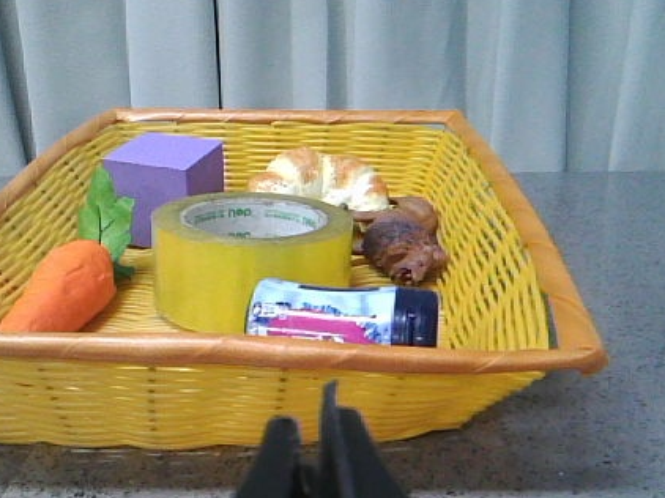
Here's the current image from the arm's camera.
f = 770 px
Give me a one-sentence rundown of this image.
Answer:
A yellow woven basket on a grey speckled surface holds a toy carrot, a purple block, a roll of tape, a small bottle-like container and some bread-like items, with a pale curtain behind.
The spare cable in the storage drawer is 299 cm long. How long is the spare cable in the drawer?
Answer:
The spare cable is 299 cm long.
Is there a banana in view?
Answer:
No, no banana.
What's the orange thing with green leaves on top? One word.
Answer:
Carrot
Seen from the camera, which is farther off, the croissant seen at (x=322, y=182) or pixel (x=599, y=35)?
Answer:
pixel (x=599, y=35)
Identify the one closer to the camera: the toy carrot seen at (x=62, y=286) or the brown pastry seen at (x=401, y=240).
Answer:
the toy carrot
